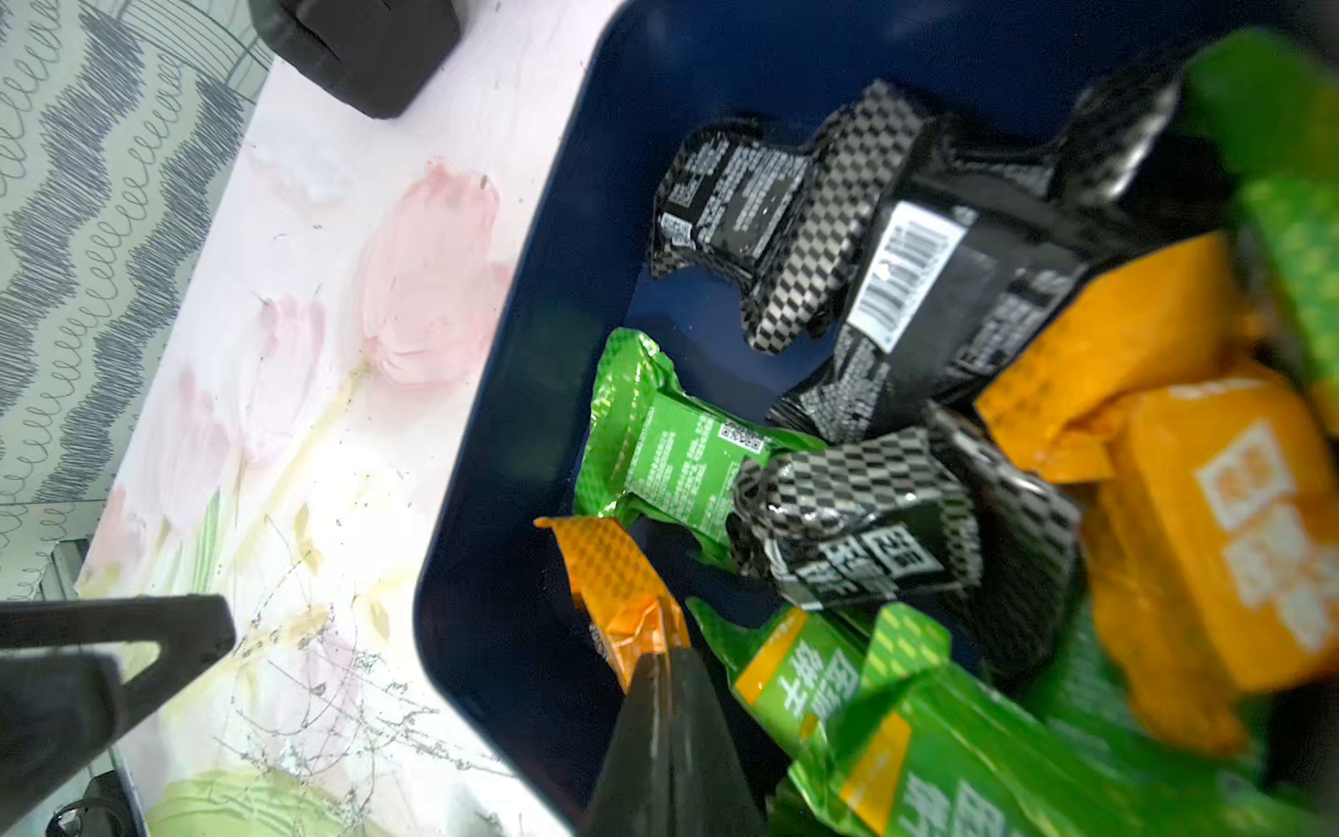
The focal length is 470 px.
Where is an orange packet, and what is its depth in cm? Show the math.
Position in the image: (621, 591)
Opposite edges: (581, 605), (651, 567)
Apparent size = sqrt((651 - 581)**2 + (605 - 567)**2) = 80 px
Actual size ~ 1.9 cm
Distance from the camera = focal length * actual size / apparent size = 470 * 1.9 / 80 = 11.2 cm
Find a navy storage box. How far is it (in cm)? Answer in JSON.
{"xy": [694, 62], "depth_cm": 13.2}
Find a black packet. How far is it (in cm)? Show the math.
Position in the image: (853, 521)
Opposite edges: (731, 550), (970, 502)
Apparent size = sqrt((970 - 731)**2 + (550 - 502)**2) = 244 px
Actual size ~ 5.5 cm
Distance from the camera = focal length * actual size / apparent size = 470 * 5.5 / 244 = 10.6 cm
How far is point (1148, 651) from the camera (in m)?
0.075
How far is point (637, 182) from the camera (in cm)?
15.1
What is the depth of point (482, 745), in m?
0.190
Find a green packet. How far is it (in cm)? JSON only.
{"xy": [667, 446], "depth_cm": 14.4}
